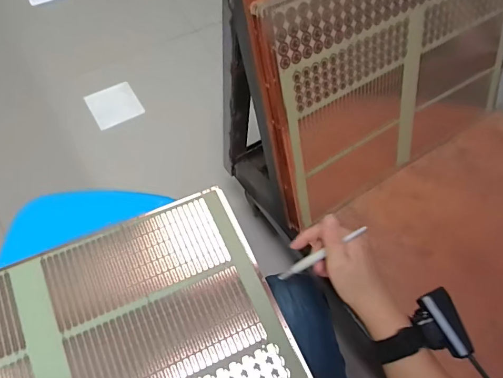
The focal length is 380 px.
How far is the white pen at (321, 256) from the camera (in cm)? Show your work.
Opposite edges: (280, 279), (365, 226)
Physical size across the view ≈ 11.7 cm
Apparent size = √((365 − 280)² + (279 − 226)²) = 100 px
Depth = focal length × physical size ÷ apparent size = 380 × 11.7 ÷ 100 = 44.5 cm
